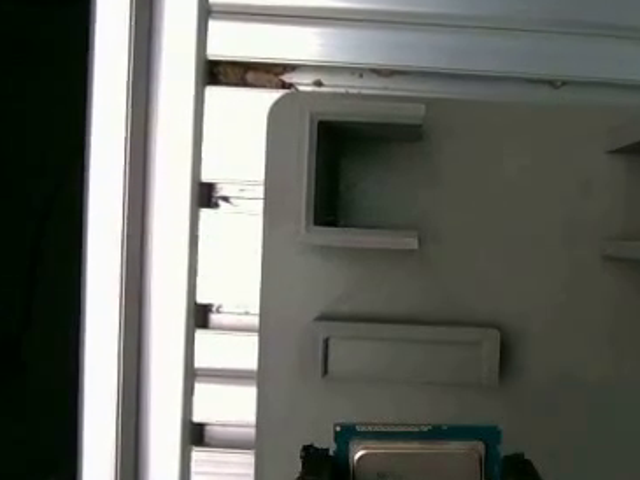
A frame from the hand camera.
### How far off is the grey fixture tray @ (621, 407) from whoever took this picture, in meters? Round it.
0.21 m.

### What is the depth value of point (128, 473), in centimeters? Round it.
24 cm.

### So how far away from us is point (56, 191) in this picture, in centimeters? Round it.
110 cm.

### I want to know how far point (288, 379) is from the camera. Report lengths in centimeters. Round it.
22 cm.

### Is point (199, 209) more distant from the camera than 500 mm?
Nope.

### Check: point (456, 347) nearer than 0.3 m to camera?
Yep.

